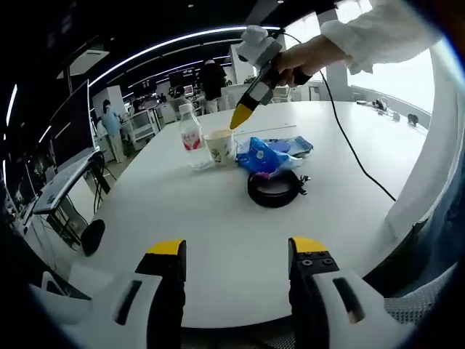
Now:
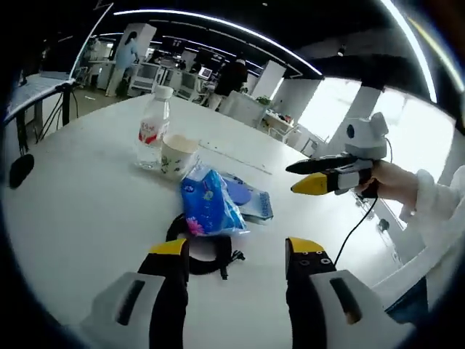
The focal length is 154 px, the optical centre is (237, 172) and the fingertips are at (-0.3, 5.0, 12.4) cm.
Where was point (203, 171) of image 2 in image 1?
[246, 144]
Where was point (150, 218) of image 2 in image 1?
[229, 192]
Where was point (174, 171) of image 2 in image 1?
[226, 155]
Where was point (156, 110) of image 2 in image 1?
[188, 120]
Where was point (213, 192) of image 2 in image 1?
[262, 150]
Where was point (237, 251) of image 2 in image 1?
[303, 176]
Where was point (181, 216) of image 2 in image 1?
[250, 177]
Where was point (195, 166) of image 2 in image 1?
[237, 146]
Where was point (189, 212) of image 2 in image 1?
[254, 171]
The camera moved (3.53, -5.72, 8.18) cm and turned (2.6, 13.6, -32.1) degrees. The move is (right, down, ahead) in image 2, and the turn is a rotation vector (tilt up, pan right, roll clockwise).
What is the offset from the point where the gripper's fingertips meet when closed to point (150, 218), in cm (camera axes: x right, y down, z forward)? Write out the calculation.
In image 1: (229, 192)
Lens distortion: too large to triangulate
Depth ≈ 21.5 cm
Right of the camera ≈ -14.2 cm
Down from the camera ≈ 7.5 cm
From the fingertips = (right, down, depth) - fingertips = (-14.2, 7.5, 21.5) - (-0.3, 5.0, 12.4) = (-13.9, 2.5, 9.1) cm
Between the fingers? no
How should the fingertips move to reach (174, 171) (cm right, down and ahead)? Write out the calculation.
In image 1: (226, 155)
Lens distortion: too large to triangulate
Depth ≈ 29.1 cm
Right of the camera ≈ -12.5 cm
Down from the camera ≈ -0.3 cm
From the fingertips = (right, down, depth) - fingertips = (-12.5, -0.3, 29.1) - (-0.3, 5.0, 12.4) = (-12.2, -5.3, 16.7) cm
Between the fingers? no
